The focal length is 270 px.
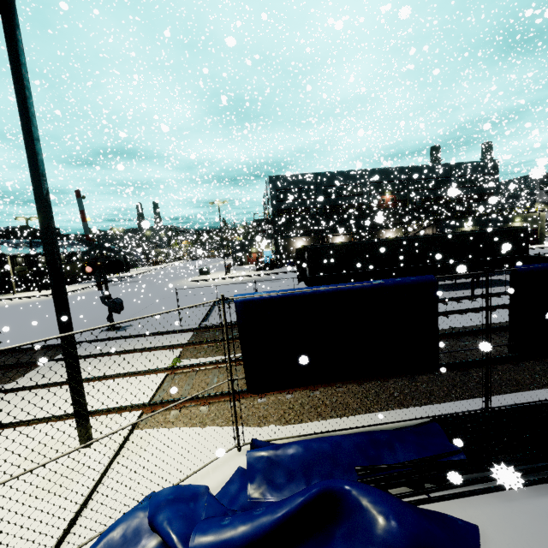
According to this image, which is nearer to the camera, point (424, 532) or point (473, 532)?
point (424, 532)

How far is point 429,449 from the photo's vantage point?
5.02 meters

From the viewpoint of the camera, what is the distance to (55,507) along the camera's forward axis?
176 inches

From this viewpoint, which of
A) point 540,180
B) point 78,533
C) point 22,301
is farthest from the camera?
point 540,180

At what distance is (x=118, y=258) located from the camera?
149ft

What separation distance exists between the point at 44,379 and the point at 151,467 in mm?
6792

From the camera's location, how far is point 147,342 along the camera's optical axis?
12250mm

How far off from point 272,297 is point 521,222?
5313 centimetres

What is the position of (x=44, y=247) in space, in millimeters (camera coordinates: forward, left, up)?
(5289, 4421, 504)

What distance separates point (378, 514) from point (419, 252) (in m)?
17.9

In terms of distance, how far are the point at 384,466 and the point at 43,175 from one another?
26.4 ft

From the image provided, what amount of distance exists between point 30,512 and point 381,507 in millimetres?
5436

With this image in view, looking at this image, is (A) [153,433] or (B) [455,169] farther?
(B) [455,169]

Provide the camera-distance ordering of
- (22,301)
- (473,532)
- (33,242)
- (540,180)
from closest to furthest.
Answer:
(473,532) < (22,301) < (33,242) < (540,180)

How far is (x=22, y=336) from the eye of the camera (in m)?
16.3

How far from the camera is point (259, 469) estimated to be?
15.5 ft

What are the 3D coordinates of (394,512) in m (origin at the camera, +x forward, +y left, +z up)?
(3.49, -1.53, -3.03)

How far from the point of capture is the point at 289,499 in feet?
12.4

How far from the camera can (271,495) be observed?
4402 mm

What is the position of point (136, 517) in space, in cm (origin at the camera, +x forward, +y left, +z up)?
(409, 205, -364)

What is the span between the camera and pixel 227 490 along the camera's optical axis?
4637 millimetres

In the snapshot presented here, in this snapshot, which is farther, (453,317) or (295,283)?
(295,283)

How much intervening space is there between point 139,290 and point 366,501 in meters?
33.0
